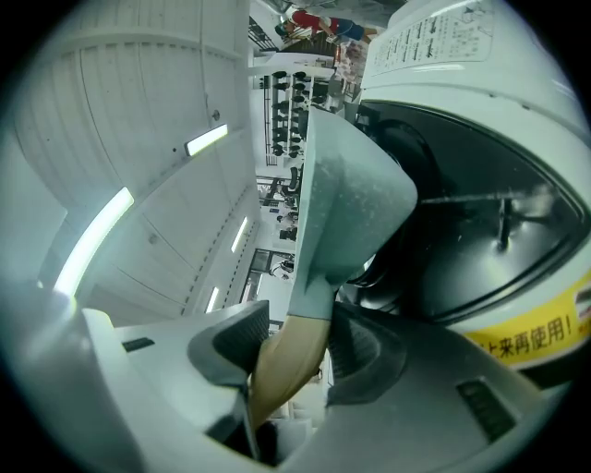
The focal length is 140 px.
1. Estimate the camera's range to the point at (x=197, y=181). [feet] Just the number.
6.6
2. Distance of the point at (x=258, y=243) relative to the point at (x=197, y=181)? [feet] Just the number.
7.9
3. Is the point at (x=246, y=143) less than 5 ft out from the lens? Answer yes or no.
no
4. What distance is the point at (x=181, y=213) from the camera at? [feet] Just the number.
5.9
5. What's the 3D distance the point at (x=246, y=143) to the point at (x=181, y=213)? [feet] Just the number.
8.7
